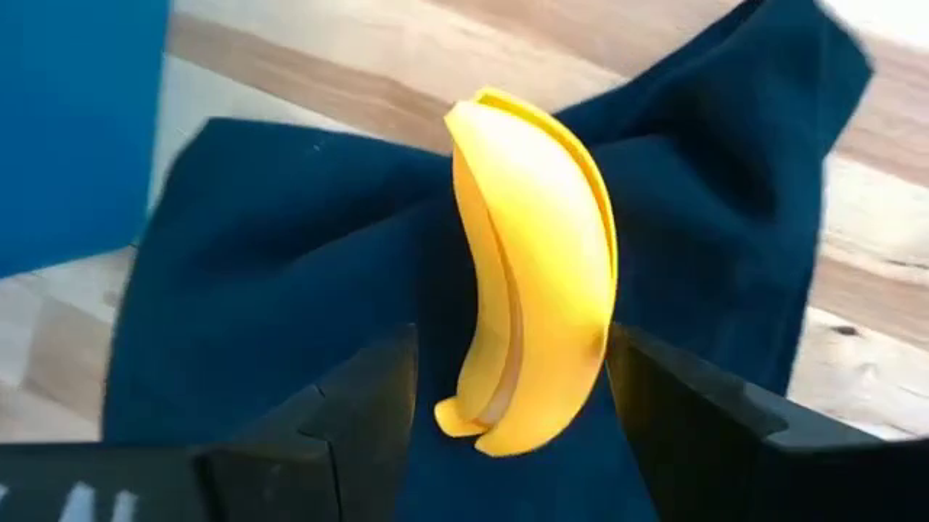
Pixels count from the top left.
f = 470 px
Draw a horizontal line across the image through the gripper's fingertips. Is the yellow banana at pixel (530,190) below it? No.
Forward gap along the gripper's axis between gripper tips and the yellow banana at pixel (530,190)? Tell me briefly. Approx. 6 mm.
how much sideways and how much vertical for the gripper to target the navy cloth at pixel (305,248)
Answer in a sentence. Move 62 mm to the left and 9 mm up to align with the navy cloth at pixel (305,248).
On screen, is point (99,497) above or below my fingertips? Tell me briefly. Point (99,497) appears below the fingertips in the picture.
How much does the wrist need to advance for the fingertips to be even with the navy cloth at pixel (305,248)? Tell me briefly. 40 mm in the pointing direction.
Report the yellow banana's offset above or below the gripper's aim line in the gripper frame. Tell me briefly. 34 mm up.
